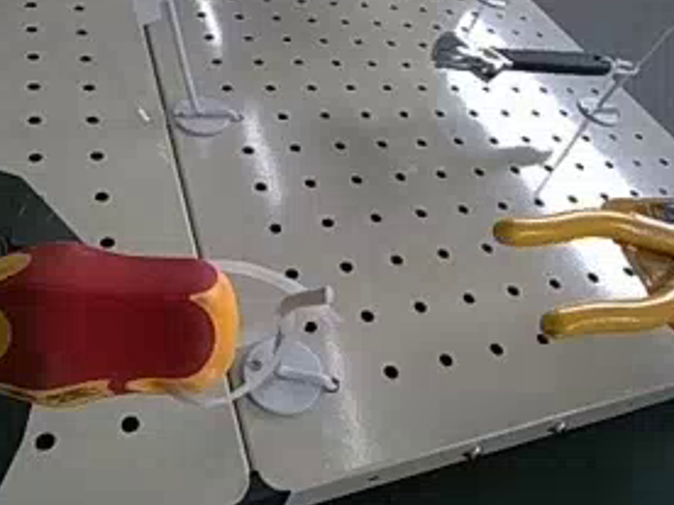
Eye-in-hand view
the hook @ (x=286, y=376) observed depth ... 218 millimeters
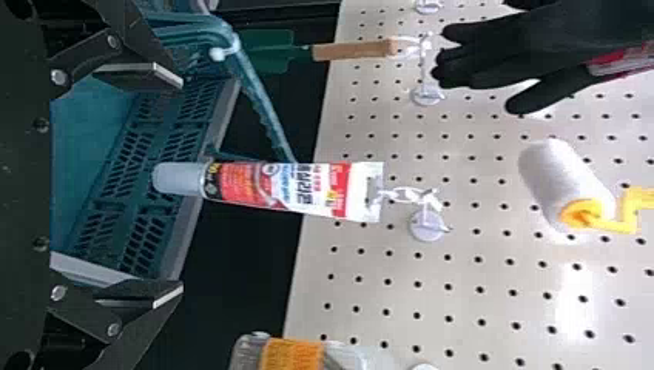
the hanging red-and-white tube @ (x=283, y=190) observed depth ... 289 millimeters
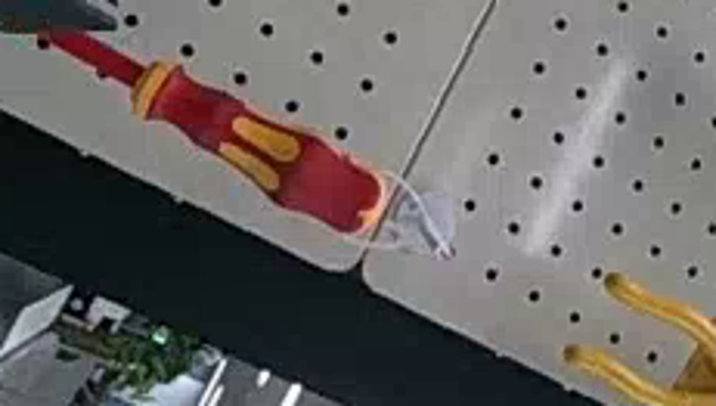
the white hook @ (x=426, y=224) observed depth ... 365 millimeters
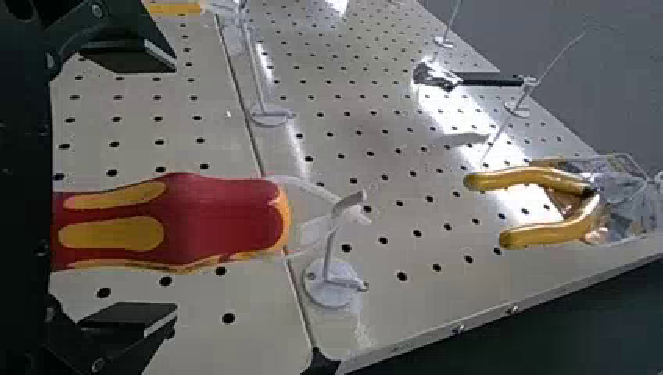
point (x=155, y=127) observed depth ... 266 millimeters
